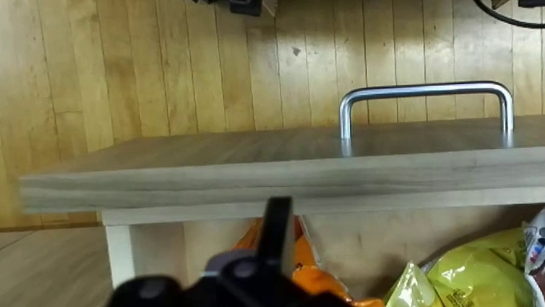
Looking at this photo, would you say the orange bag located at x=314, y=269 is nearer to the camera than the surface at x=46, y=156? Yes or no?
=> Yes
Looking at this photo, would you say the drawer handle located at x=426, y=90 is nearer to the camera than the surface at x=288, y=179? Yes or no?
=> No
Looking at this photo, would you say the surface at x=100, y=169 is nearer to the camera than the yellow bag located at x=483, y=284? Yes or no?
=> Yes
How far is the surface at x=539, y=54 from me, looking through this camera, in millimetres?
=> Roughly 985 mm
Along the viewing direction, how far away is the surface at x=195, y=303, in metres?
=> Roughly 0.112 m
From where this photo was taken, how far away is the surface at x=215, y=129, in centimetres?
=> Roughly 109.6 cm
